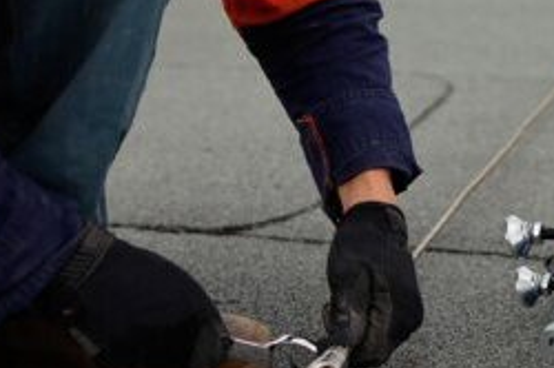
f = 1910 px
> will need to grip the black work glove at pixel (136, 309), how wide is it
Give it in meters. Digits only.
0.10
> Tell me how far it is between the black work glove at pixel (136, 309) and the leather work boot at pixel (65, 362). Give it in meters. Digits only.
0.17
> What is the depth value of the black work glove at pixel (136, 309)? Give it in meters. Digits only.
1.56
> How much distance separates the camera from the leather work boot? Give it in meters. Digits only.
1.71
